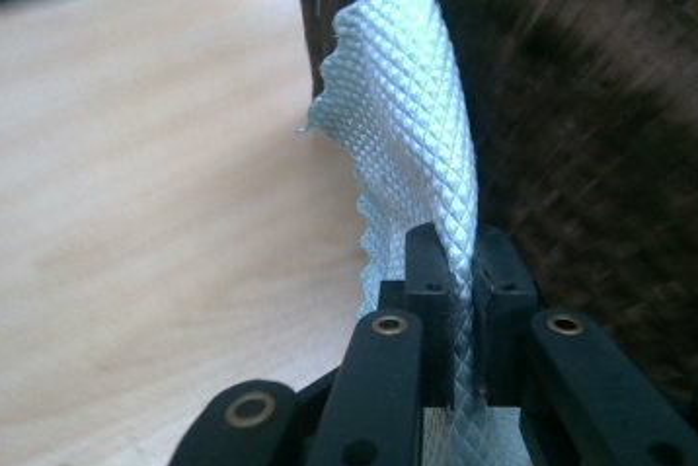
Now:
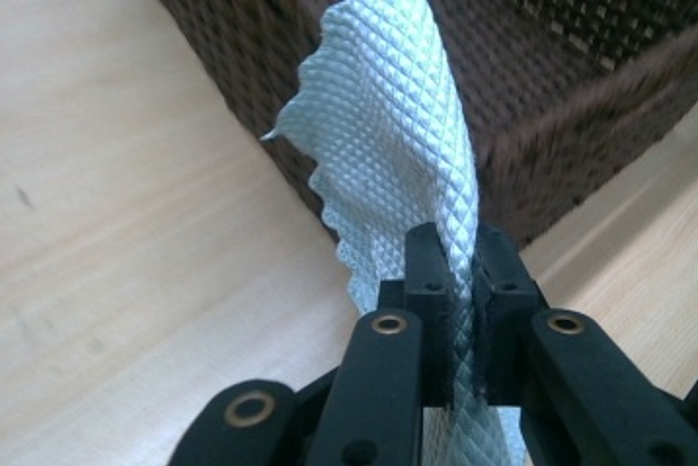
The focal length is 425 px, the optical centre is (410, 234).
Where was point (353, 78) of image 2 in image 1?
moved
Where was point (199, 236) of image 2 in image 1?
out of view
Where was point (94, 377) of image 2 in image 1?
out of view
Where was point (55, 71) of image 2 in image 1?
[195, 248]
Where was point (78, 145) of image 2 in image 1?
hidden
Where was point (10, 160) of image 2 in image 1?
[143, 446]
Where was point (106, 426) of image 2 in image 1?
out of view
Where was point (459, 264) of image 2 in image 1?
moved
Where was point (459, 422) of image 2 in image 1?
moved
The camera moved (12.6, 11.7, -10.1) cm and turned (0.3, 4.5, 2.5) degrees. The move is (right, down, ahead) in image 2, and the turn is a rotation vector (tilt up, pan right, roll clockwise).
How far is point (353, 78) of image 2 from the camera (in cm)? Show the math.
In image 1: it moved, so can't triangulate
Depth: about 11.0 cm
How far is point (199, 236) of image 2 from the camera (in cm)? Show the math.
In image 1: out of view, so can't triangulate
Depth: about 22.4 cm
